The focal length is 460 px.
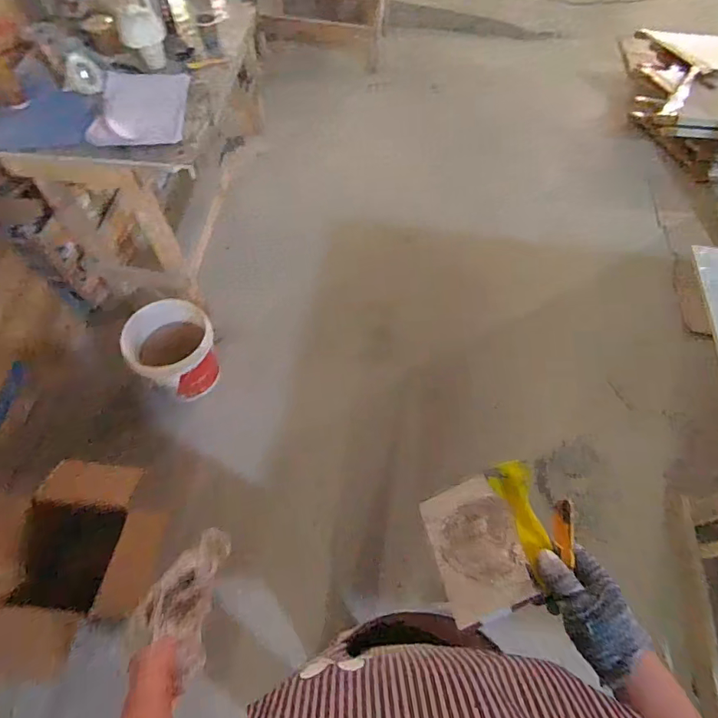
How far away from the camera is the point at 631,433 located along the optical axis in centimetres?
166.4

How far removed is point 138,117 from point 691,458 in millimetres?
1963

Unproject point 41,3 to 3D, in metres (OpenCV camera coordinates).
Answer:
(-0.950, -1.062, 1.385)

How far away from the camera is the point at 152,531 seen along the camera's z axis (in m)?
1.28

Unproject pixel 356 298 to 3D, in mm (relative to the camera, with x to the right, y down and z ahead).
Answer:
(-13, -306, 2322)

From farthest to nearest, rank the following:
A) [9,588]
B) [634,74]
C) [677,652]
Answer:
[634,74]
[677,652]
[9,588]

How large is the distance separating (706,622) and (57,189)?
2.21 m

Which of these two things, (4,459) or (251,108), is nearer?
(4,459)

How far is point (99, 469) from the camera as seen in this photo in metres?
1.29

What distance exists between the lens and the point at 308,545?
4.448 feet

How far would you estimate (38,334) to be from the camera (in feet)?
4.91

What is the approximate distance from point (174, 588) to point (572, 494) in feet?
4.12

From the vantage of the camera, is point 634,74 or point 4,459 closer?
point 4,459

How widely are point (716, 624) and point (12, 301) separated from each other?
2216 millimetres

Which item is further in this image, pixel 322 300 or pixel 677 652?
pixel 322 300

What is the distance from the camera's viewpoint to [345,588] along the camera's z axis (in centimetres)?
131.2

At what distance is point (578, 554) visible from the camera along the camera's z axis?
1.424 ft

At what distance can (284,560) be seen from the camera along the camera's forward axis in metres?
1.32

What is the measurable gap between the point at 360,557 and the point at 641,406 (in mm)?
1163

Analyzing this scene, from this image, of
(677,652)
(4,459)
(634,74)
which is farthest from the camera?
(634,74)

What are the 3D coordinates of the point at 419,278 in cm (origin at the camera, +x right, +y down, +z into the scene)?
(32.1, -42.5, 242.4)

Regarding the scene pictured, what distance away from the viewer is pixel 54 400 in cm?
152.7

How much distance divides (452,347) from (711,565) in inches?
52.00
